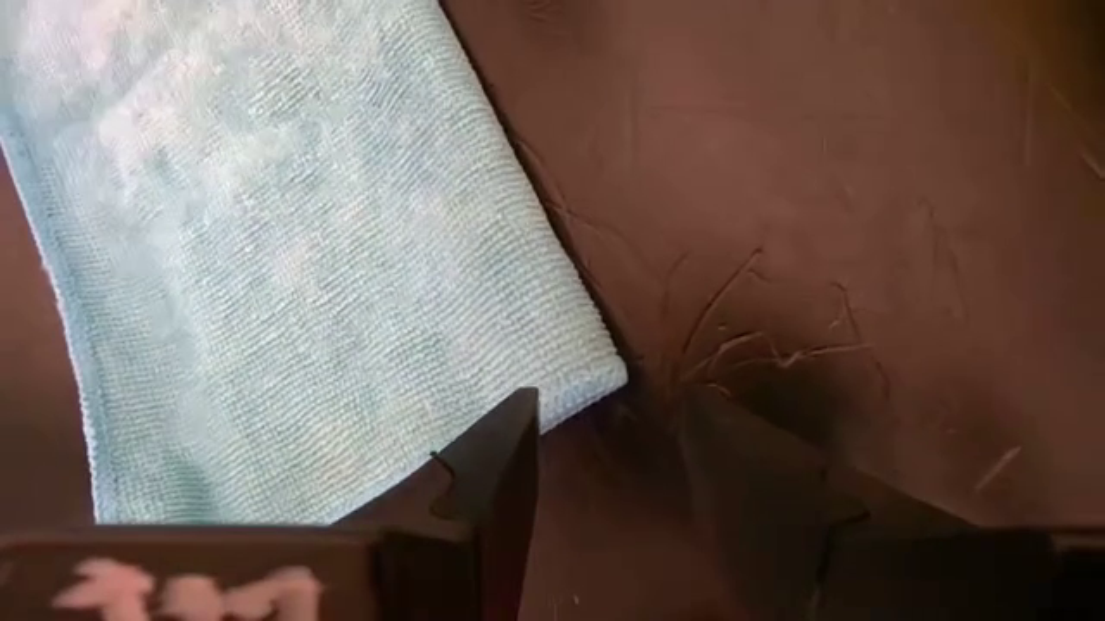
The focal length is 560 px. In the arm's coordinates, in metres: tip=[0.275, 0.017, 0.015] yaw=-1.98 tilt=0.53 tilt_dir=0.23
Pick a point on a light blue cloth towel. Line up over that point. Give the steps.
Light blue cloth towel: at (320, 290)
Where the gripper would land: (631, 398)
Error right in the picture ≈ -0.080 m
Error up in the picture ≈ 0.026 m
Picture right, in the arm's axes = (cos(yaw), sin(yaw)) = (cos(-1.98), sin(-1.98)) = (-0.398, -0.917)
Picture up, in the arm's axes = (-sin(yaw), cos(yaw)) = (0.917, -0.398)
Move = error right · picture right + error up · picture up = -0.080 · (-0.398, -0.917) + 0.026 · (0.917, -0.398) = (0.056, 0.063) m
Goal = tip + move = (0.275, 0.017) + (0.056, 0.063) = (0.331, 0.080) m
Length of the move = √(0.056² + 0.063²) = 0.084 m
Lined up before moving (within 0.02 m)? 0.084 ≥ 0.02, so no
